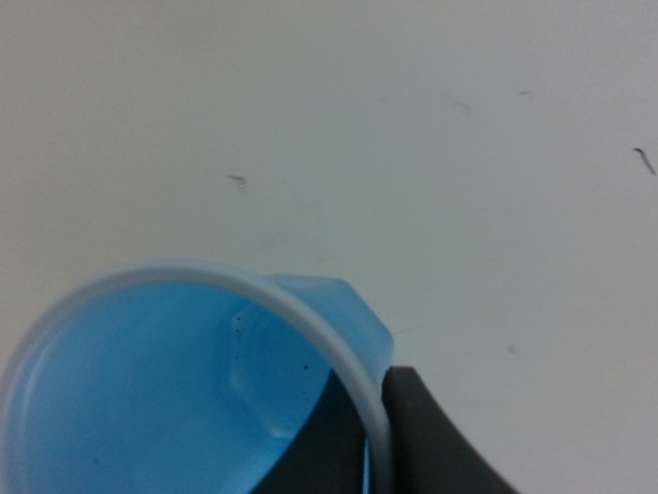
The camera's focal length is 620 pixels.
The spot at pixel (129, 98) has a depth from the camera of 35 cm.
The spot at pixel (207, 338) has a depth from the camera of 18 cm.
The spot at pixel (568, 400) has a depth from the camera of 32 cm.
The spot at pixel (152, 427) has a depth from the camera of 15 cm.
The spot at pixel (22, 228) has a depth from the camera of 36 cm.
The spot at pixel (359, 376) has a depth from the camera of 11 cm.
